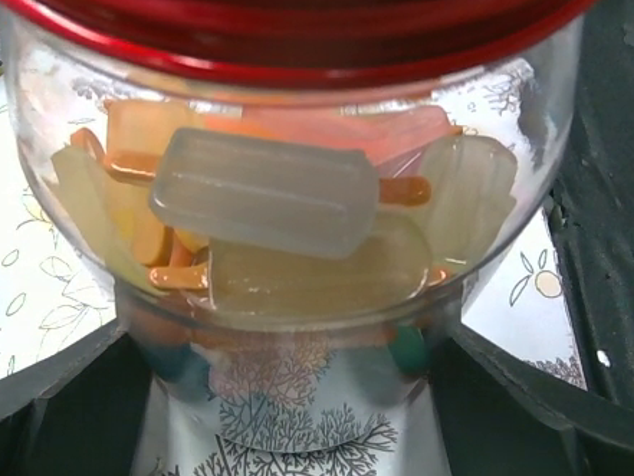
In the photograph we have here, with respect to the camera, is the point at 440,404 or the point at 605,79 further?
the point at 605,79

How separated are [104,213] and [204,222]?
0.051 ft

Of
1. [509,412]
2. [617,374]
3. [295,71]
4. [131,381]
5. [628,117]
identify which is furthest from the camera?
[628,117]

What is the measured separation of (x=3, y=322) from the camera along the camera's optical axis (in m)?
0.151

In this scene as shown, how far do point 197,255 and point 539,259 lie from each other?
0.123 m

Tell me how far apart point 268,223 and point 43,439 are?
0.048 metres

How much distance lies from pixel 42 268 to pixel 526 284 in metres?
0.140

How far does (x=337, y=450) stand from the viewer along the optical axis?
0.451 ft

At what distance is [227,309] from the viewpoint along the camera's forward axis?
7.7 cm

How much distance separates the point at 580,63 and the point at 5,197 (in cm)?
20.7

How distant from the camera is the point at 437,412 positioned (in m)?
0.135

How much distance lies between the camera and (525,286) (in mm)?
163

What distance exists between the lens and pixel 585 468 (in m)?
0.068

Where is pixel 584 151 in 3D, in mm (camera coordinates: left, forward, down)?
(-90, 194, -29)

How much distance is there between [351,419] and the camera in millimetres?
125

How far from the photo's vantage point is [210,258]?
0.247 feet

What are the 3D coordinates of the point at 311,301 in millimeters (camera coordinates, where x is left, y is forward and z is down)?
(1, 77, 9)

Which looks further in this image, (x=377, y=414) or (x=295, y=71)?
(x=377, y=414)

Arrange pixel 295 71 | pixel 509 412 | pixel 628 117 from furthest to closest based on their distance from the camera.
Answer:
pixel 628 117, pixel 509 412, pixel 295 71

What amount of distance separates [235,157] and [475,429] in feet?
0.234

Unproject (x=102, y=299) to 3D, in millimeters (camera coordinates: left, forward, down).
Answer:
(60, 155, 17)

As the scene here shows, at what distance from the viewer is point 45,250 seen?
162 millimetres

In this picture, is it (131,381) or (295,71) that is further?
(131,381)
